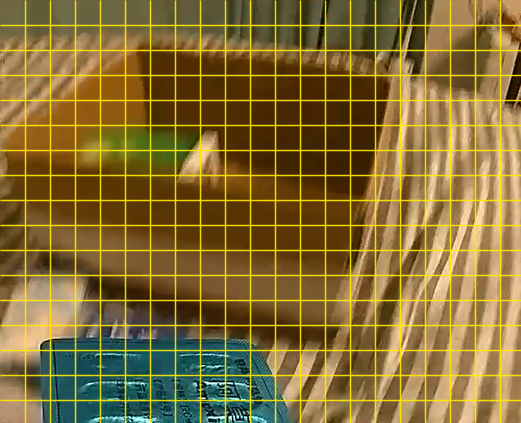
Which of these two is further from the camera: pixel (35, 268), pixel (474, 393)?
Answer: As for pixel (35, 268) and pixel (474, 393), the farther away is pixel (35, 268).
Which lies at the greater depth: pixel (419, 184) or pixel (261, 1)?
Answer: Of pixel (419, 184) and pixel (261, 1), the one with the larger depth is pixel (261, 1).
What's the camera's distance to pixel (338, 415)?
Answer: The distance from the camera to pixel (338, 415) is 234mm.
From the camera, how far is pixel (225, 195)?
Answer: Pixel (225, 195) has a depth from the camera of 241mm.
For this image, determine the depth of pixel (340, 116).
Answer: The image puts pixel (340, 116) at a depth of 386mm.
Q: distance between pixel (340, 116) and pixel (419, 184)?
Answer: Measured point to point, pixel (340, 116) and pixel (419, 184) are 96mm apart.
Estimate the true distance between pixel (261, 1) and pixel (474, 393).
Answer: Going straight from pixel (261, 1) to pixel (474, 393) covers 2259mm.
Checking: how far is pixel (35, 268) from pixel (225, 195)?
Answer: The 3D distance between pixel (35, 268) and pixel (225, 195) comes to 184mm.
